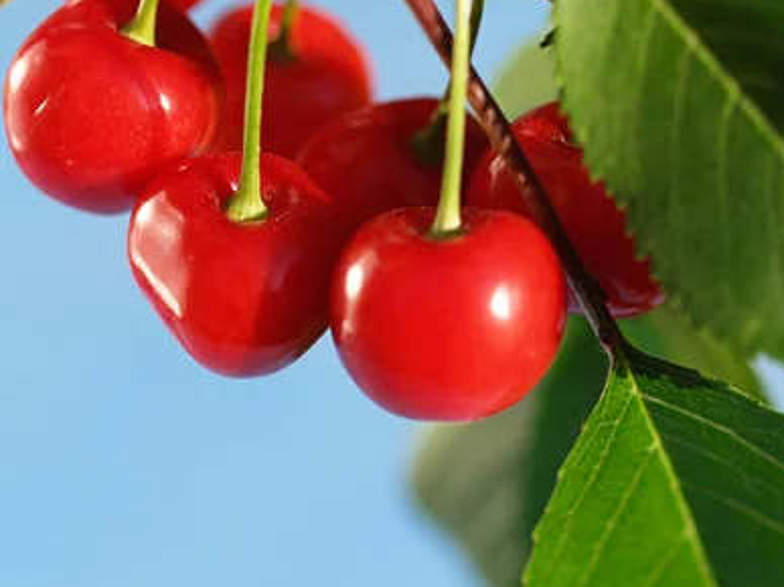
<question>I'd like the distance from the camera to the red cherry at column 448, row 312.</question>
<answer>~21.6 cm</answer>
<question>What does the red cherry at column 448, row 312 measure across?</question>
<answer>~2.2 cm</answer>
